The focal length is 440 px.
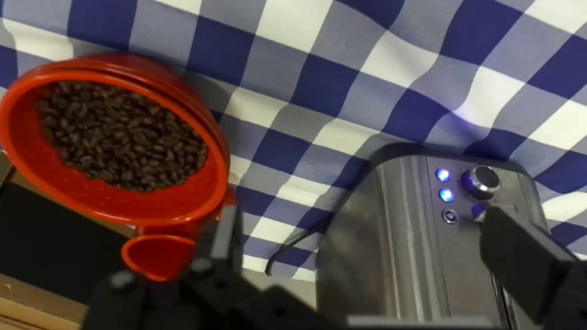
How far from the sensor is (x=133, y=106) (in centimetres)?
33.4

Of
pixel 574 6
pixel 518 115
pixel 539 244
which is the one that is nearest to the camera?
pixel 539 244

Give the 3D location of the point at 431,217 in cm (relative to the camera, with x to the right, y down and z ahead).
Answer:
(10.0, 3.9, 32.1)

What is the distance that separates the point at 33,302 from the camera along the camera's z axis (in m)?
0.666

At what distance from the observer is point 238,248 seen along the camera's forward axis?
5.22 inches

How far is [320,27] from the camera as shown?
0.296 meters

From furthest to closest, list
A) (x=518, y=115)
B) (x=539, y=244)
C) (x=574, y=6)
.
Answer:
(x=518, y=115), (x=574, y=6), (x=539, y=244)

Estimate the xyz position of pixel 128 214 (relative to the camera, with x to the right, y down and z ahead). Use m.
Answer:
(-0.140, 0.042, 0.364)

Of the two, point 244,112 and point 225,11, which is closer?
point 225,11

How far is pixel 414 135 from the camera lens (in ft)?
1.181

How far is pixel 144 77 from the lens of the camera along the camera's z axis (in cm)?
28.0

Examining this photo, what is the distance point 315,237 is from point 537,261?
1.191 feet

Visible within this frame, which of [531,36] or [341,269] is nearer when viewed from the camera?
[531,36]

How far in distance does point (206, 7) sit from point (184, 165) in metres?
0.129

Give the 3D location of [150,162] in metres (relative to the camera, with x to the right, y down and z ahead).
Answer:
(-0.118, -0.002, 0.356)

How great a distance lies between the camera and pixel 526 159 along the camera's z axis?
14.83 inches

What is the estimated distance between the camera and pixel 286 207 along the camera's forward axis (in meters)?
0.446

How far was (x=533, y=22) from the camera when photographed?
11.39 inches

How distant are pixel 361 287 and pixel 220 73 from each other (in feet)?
0.656

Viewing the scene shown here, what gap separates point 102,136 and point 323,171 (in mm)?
192

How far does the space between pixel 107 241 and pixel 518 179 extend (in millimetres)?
722

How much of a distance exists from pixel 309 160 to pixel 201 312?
288mm
